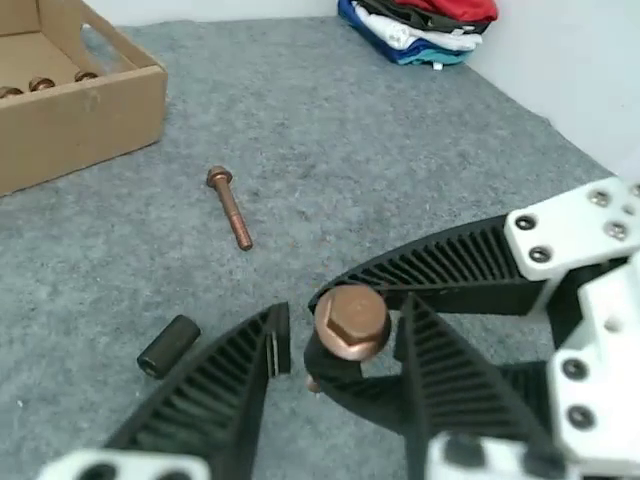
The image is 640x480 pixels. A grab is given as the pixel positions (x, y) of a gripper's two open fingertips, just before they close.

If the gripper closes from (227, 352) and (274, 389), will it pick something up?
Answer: No

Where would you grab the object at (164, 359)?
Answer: [[144, 329], [197, 367]]

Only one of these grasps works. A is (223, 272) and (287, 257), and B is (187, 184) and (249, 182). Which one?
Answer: B

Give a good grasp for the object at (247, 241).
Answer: [[207, 211], [251, 208]]

